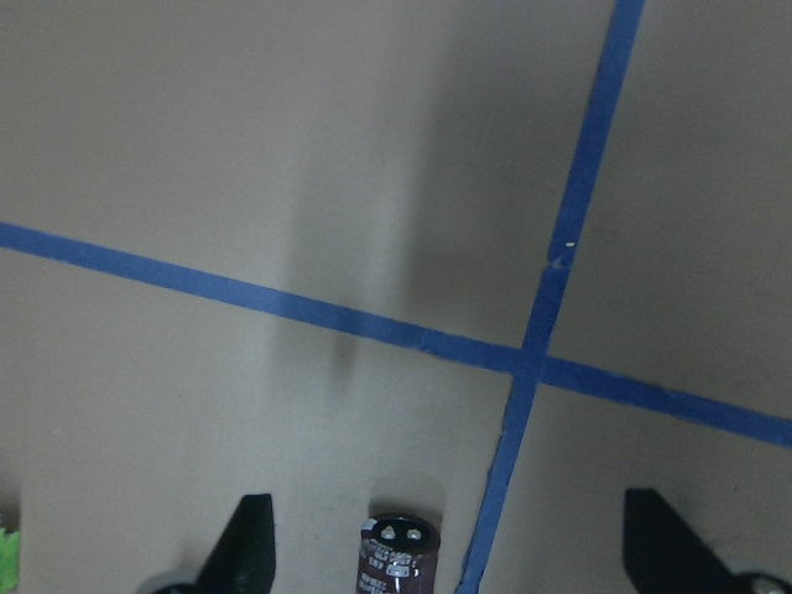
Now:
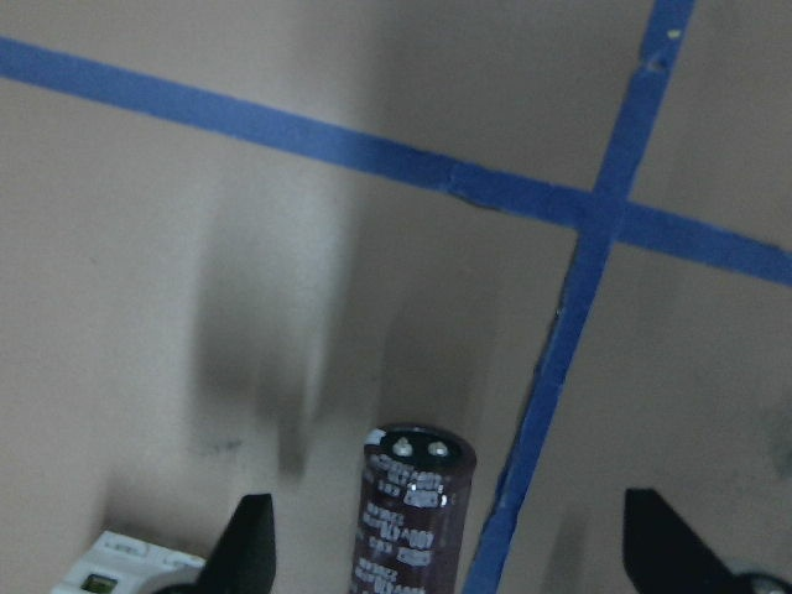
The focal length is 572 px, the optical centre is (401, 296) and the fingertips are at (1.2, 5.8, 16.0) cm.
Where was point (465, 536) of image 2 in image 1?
out of view
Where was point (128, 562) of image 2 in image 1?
out of view
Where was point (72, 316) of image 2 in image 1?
[163, 434]
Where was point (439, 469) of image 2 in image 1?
[412, 549]
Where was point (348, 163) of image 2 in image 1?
[351, 331]
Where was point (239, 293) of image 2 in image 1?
[277, 419]
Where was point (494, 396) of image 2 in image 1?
[457, 495]
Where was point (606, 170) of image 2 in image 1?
[530, 334]
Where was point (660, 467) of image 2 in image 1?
[586, 549]
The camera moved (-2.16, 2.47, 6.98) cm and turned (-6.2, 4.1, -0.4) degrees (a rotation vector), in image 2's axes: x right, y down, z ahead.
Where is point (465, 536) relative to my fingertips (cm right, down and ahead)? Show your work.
Match in image 1: out of view, so can't triangulate
Depth by eye: about 17.7 cm
Right of the camera = (x - centre x) * depth / focal length = (465 - 401) * 17.7 / 572 = 2.0 cm
Down from the camera = (y - centre y) * depth / focal length = (536 - 296) * 17.7 / 572 = 7.4 cm
From the fingertips = (right, down, depth) - fingertips = (2.0, 7.4, 17.7) - (1.2, 5.8, 16.0) = (0.8, 1.6, 1.7) cm
Between the fingers? maybe
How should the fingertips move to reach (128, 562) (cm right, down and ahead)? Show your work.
Match in image 1: out of view, so can't triangulate
Depth by eye: about 16.3 cm
Right of the camera = (x - centre x) * depth / focal length = (128 - 401) * 16.3 / 572 = -7.8 cm
Down from the camera = (y - centre y) * depth / focal length = (562 - 296) * 16.3 / 572 = 7.6 cm
From the fingertips = (right, down, depth) - fingertips = (-7.8, 7.6, 16.3) - (1.2, 5.8, 16.0) = (-9.0, 1.8, 0.3) cm
Between the fingers? no
